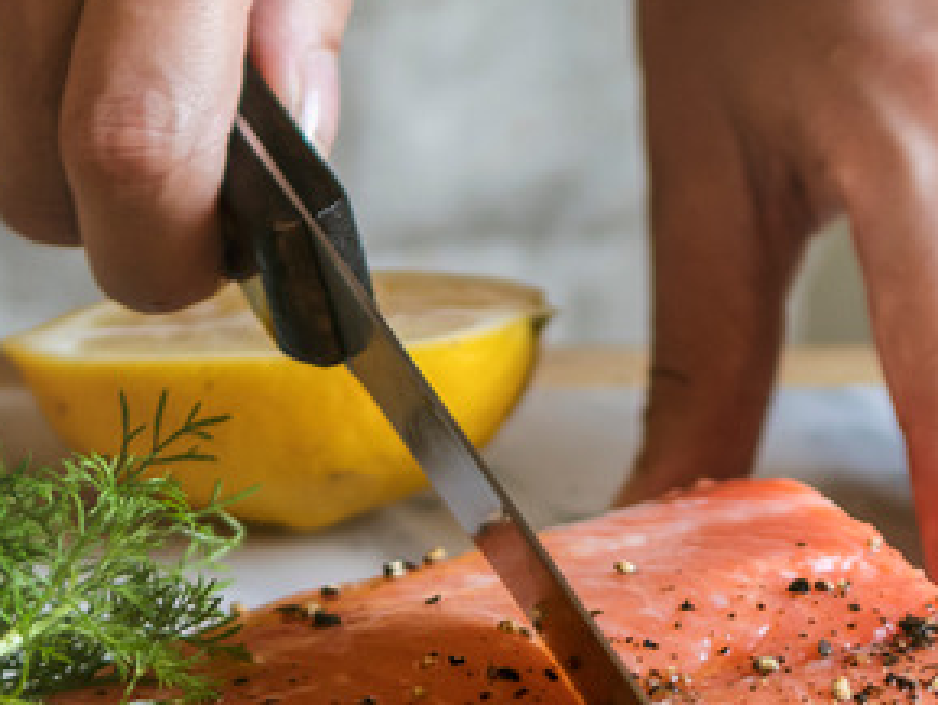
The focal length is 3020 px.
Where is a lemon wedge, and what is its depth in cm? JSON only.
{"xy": [283, 401], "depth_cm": 52.0}
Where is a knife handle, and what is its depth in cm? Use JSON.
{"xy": [277, 225], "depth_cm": 46.0}
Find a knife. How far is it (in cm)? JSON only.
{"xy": [352, 329], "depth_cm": 45.2}
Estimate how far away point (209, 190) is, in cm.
46.8
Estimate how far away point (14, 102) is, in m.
0.486
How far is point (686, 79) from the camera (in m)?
0.560
